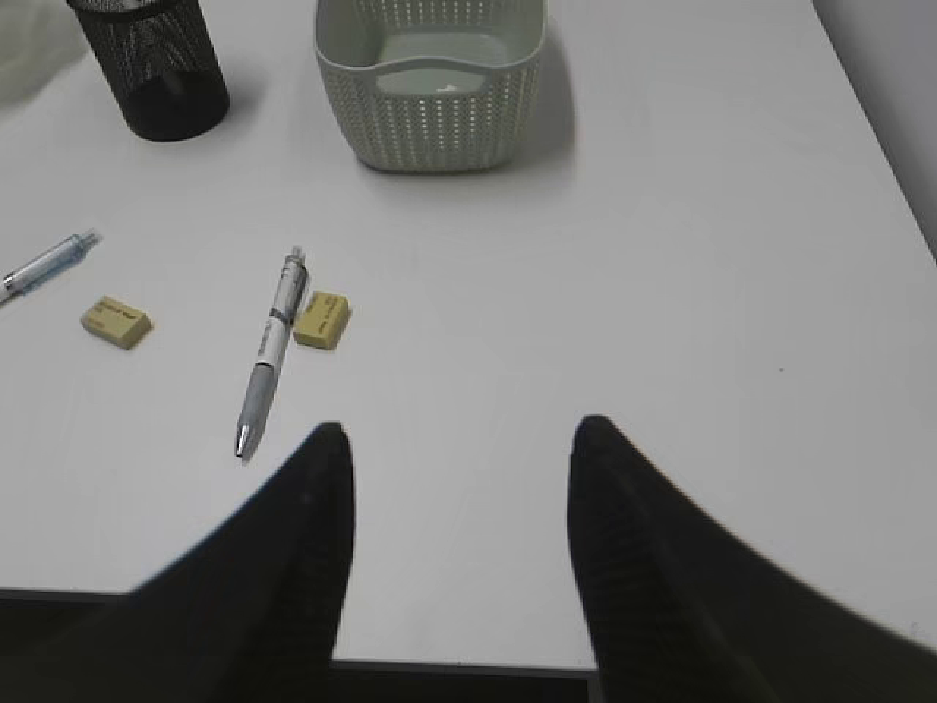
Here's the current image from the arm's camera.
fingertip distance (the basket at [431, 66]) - 360 millimetres
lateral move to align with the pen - Left by 103 millimetres
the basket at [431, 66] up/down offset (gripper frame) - Up by 35 millimetres
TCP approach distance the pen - 256 millimetres
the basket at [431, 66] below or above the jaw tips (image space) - Above
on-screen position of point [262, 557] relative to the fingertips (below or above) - Below
